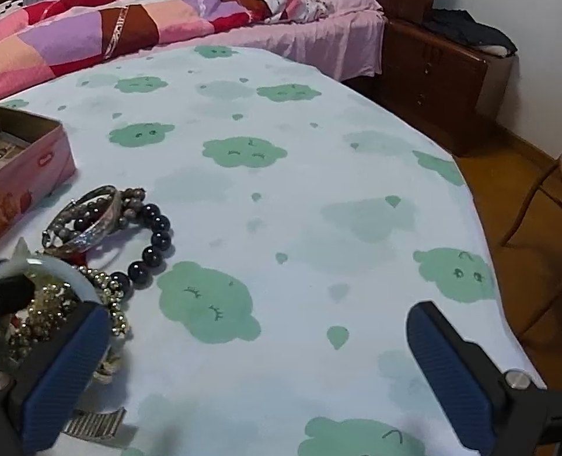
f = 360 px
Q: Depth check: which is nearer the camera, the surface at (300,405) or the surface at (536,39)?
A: the surface at (300,405)
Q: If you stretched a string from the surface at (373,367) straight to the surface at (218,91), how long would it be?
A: about 33.0 centimetres
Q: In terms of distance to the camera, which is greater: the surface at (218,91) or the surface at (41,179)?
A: the surface at (218,91)
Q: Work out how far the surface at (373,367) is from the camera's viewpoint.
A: about 16.4 centimetres
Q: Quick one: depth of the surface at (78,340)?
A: about 8.3 centimetres
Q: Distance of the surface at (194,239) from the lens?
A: about 23.0 centimetres
